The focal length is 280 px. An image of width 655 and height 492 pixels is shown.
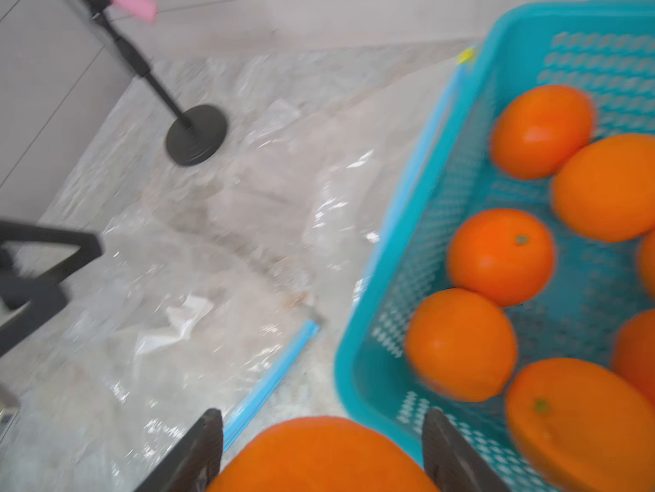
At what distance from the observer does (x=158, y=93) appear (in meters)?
0.44

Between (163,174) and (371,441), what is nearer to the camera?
(371,441)

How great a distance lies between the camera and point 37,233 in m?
0.21

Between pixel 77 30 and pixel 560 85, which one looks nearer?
pixel 560 85

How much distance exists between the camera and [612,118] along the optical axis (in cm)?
27.7

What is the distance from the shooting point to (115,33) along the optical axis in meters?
0.38

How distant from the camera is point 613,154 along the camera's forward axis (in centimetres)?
22.6

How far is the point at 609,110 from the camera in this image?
0.27 metres

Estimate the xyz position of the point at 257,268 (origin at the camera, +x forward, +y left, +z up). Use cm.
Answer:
(36.2, 9.1, -2.8)

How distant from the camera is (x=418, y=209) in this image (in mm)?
217

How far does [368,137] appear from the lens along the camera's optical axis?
0.40 metres

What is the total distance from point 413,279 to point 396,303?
30mm

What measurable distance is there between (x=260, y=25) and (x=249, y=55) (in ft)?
0.23

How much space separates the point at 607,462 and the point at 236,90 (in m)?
0.63

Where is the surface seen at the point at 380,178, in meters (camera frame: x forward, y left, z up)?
(0.363, -0.067, 0.079)

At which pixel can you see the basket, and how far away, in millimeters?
(369, 298), 205 millimeters

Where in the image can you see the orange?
[322, 462]

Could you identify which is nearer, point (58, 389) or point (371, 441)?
point (371, 441)

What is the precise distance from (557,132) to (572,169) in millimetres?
33
